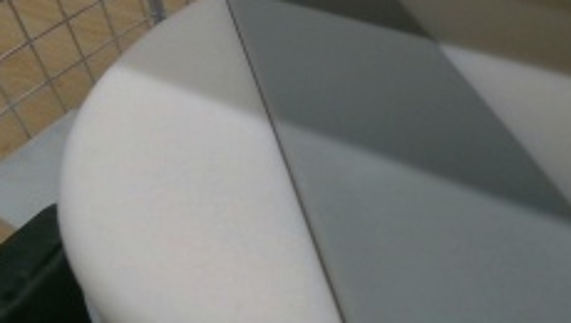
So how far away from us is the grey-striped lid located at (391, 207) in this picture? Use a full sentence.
The grey-striped lid located at (391, 207) sits 5.8 cm from the camera.
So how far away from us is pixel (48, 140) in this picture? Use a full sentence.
Pixel (48, 140) sits 30.9 cm from the camera.
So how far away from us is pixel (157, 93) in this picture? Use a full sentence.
Pixel (157, 93) sits 7.4 cm from the camera.
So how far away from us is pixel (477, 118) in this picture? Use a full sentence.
Pixel (477, 118) sits 6.5 cm from the camera.
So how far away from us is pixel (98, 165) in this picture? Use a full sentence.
Pixel (98, 165) sits 6.7 cm from the camera.
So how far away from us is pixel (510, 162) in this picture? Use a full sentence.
Pixel (510, 162) sits 6.0 cm from the camera.
